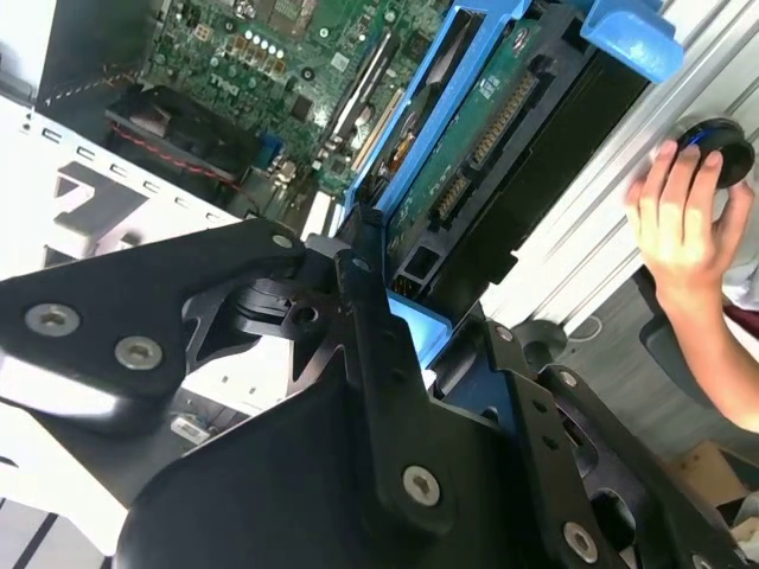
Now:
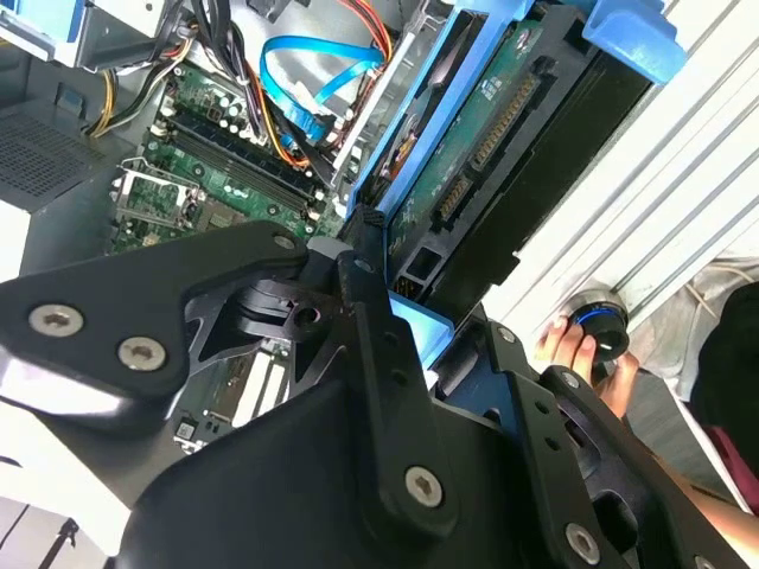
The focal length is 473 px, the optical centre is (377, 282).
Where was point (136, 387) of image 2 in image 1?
on the gripper
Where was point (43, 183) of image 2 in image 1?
out of view
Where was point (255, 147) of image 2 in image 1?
out of view
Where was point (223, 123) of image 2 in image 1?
out of view
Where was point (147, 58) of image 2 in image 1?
out of view
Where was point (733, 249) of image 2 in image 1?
out of view
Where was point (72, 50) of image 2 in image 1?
out of view
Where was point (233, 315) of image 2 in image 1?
on the gripper
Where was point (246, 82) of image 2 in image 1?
out of view
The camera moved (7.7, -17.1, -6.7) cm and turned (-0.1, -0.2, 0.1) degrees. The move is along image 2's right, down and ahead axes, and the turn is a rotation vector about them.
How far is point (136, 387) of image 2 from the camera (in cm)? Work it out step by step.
Match in image 1: it moves with the camera, so can't triangulate
Depth ≈ 6.2 cm
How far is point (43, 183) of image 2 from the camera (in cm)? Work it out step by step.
Match in image 1: out of view, so can't triangulate
Depth ≈ 32.7 cm
